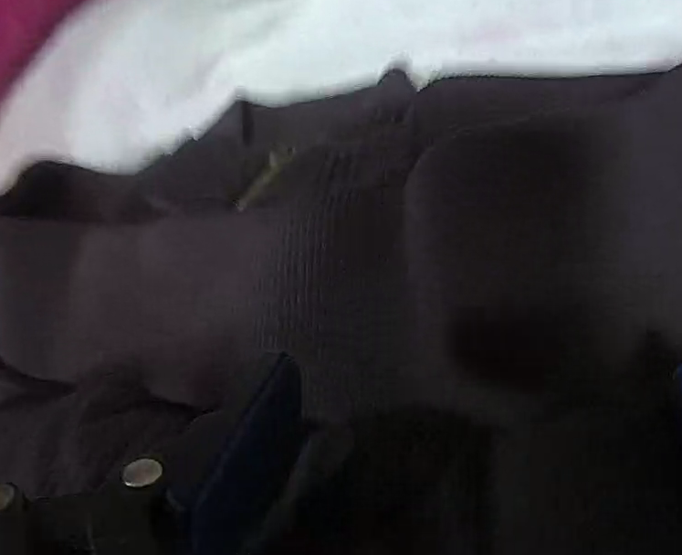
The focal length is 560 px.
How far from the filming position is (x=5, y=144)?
1.369ft

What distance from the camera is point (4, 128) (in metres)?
0.414

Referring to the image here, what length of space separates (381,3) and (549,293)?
23.0 centimetres

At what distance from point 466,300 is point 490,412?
0.092 ft

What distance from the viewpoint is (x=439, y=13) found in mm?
266

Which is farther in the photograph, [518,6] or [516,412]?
[518,6]

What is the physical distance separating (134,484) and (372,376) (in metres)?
0.074

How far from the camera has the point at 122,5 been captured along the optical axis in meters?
0.356

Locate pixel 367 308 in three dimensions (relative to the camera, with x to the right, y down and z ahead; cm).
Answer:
(0.7, 0.8, 14.6)

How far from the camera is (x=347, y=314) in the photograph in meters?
0.147

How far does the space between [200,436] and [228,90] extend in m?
0.268

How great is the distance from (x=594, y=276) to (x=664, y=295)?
0.060ft

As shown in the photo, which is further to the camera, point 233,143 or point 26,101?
point 26,101

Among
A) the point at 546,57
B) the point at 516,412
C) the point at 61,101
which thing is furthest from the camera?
the point at 61,101

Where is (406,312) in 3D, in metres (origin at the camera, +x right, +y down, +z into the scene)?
(0.016, 0.009, 0.141)

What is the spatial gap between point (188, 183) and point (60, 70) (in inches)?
9.46

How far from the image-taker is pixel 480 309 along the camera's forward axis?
13.2cm

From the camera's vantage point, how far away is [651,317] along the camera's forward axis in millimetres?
120

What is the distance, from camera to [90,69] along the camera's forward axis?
1.206ft

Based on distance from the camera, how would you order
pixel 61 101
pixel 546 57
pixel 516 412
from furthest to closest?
pixel 61 101 → pixel 546 57 → pixel 516 412

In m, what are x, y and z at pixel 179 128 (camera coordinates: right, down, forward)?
(-0.101, -0.085, 0.322)

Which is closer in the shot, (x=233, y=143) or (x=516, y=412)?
(x=516, y=412)

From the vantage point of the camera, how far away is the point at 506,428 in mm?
122
